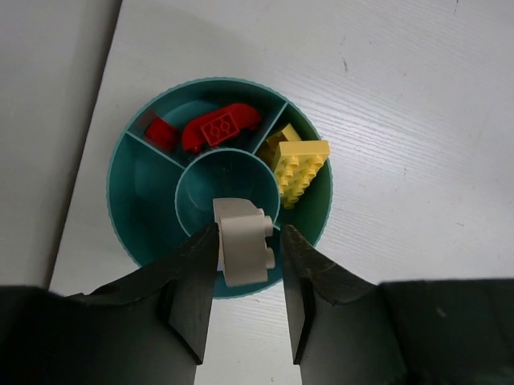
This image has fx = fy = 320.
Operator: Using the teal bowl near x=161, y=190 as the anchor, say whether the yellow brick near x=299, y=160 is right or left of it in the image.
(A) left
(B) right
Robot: (B)
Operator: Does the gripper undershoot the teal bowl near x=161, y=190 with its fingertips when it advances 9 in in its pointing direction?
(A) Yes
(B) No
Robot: (B)
